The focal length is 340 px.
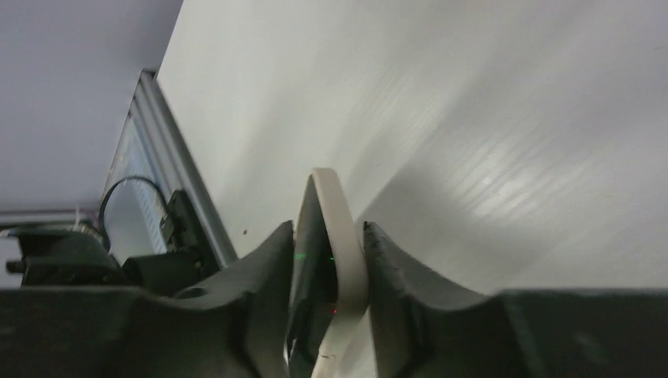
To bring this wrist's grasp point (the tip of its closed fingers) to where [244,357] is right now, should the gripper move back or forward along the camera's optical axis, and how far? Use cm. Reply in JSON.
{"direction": "back", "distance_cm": 8.9}

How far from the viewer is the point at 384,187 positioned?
20.3cm

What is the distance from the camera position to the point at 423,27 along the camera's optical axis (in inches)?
7.31

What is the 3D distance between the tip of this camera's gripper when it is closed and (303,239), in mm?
12

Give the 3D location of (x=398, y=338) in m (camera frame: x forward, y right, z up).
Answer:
(0.064, 0.013, -0.028)

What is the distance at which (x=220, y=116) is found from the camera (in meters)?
0.33

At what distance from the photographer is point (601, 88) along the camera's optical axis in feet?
0.44

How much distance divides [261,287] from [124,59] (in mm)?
499

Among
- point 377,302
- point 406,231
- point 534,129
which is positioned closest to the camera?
point 377,302

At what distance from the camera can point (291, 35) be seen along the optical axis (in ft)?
0.85

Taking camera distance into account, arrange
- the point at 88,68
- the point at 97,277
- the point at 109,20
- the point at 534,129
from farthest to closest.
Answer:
1. the point at 88,68
2. the point at 109,20
3. the point at 97,277
4. the point at 534,129

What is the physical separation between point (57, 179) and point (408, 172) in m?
0.59

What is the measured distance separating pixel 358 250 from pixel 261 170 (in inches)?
7.04

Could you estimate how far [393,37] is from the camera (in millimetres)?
198

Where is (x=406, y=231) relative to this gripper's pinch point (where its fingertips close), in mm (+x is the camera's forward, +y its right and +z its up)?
(43, 44, -7)

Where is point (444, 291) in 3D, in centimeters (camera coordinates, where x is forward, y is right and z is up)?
(7.4, 2.4, -2.2)

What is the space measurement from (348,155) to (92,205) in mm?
578

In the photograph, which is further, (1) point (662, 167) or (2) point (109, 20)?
(2) point (109, 20)

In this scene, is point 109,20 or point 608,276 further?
point 109,20

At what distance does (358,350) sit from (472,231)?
10.7 centimetres

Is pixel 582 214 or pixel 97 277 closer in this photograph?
pixel 582 214

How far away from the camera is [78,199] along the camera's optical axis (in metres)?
0.58

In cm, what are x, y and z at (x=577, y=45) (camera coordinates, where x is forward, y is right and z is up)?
(13.9, 10.1, 6.0)

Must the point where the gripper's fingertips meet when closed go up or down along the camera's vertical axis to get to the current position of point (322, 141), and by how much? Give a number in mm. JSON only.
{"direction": "up", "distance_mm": 51}

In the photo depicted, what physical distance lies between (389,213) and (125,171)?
18.45 inches

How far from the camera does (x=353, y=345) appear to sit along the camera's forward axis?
0.22m

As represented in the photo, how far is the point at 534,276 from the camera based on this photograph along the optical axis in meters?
0.15
